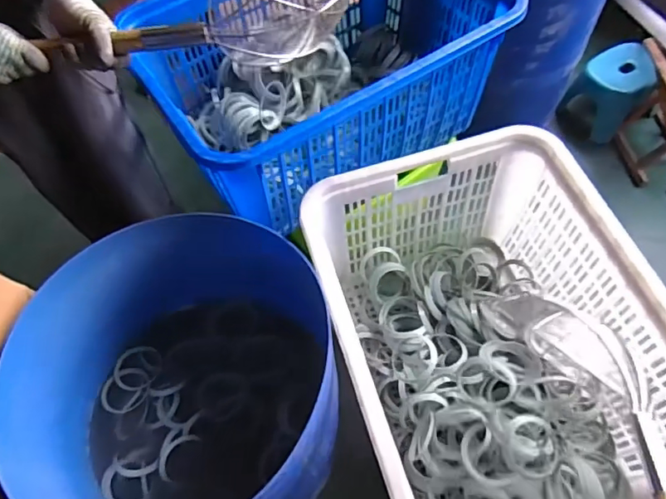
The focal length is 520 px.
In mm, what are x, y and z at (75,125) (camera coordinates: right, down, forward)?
(-517, -249, 1032)

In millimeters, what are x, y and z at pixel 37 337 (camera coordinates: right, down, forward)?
(-553, 165, 966)

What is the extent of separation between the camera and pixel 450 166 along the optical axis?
1.158 metres

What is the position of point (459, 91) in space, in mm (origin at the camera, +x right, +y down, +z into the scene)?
(299, -376, 1243)

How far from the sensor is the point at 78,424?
1124 millimetres

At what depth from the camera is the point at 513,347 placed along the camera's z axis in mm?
1147

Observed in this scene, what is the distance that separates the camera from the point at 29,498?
0.832m

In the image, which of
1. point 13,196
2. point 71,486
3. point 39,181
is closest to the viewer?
point 71,486

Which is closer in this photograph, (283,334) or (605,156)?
(283,334)

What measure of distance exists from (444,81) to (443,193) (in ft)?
0.820

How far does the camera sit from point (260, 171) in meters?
1.008

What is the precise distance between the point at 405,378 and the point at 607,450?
1.443 feet

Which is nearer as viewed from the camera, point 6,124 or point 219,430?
point 6,124

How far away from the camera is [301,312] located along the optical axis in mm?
1194

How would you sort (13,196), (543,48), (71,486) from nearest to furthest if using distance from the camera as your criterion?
(71,486) < (543,48) < (13,196)

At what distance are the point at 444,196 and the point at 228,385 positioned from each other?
67.1cm

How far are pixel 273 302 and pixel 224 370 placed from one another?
19.9 centimetres

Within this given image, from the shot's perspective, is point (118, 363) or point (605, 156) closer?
point (118, 363)

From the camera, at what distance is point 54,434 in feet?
3.284

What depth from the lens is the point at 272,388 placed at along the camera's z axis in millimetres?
1189

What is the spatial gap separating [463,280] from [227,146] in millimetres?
688

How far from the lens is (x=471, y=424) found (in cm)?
107.9

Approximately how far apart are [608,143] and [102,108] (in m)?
1.476
